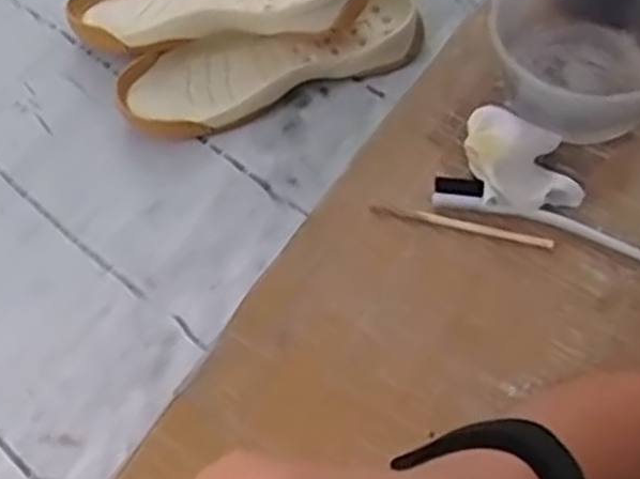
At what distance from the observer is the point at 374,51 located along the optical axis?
687mm

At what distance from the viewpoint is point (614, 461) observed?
1.077 feet

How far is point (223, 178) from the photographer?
0.648 metres

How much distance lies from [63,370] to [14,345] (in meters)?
0.042

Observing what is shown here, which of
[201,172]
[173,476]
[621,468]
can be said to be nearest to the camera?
[621,468]

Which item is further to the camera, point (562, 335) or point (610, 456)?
point (562, 335)

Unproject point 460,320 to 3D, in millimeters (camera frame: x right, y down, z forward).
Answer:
(90, 52, 533)

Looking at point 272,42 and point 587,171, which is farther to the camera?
point 272,42

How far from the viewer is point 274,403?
0.514 metres

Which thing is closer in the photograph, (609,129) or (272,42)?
(609,129)

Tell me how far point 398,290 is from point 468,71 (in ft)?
0.699

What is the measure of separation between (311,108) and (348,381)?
247 millimetres

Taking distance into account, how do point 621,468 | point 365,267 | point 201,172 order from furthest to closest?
point 201,172 → point 365,267 → point 621,468

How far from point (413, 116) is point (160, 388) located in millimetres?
259

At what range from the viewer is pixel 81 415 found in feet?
1.846

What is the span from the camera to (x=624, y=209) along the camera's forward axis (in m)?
0.563

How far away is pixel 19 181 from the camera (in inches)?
26.13

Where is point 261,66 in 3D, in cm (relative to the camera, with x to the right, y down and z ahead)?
(-4.7, -14.2, 68.9)

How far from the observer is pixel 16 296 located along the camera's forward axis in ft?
2.014

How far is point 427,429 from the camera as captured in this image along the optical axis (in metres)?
0.499

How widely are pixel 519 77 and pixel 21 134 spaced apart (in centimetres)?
39.7

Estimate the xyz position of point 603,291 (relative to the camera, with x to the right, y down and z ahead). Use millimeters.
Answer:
(183, 34, 532)

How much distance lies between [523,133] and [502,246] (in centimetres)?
8.5
